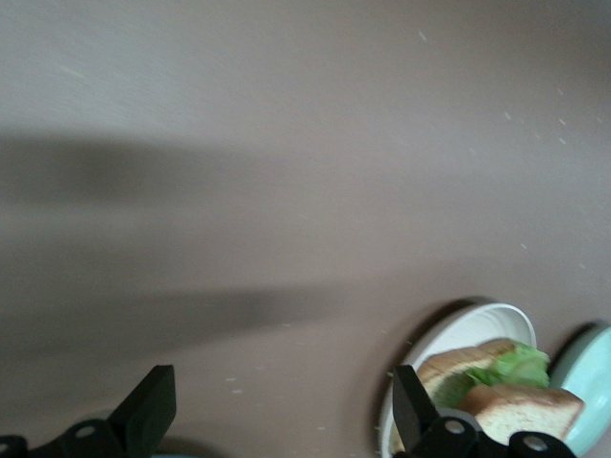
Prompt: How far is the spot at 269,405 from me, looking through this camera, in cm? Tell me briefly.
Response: The distance from the camera to the spot at 269,405 is 27.1 centimeters.

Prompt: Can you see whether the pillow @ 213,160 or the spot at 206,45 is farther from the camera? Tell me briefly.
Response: I don't see any pillow in this image.

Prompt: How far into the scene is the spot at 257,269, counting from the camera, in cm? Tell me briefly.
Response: In this image, the depth of the spot at 257,269 is roughly 24.1 centimeters.

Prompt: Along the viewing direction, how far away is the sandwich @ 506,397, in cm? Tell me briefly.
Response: The z-distance from the camera to the sandwich @ 506,397 is 30.2 centimeters.

